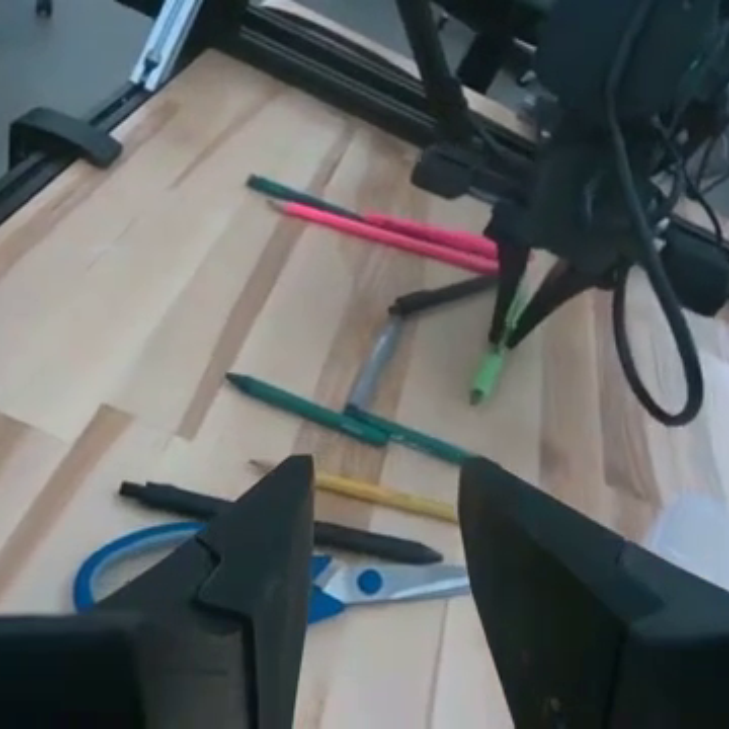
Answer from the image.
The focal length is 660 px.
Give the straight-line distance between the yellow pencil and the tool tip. 20.6 centimeters
